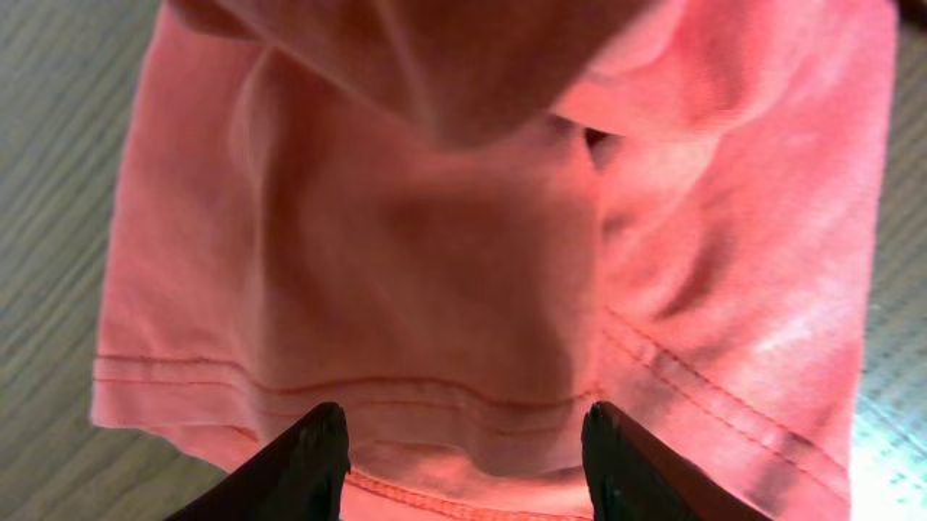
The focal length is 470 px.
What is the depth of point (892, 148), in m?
0.108
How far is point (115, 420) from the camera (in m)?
0.142
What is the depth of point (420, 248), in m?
0.114
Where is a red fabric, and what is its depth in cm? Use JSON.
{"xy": [387, 253], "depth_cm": 11.6}
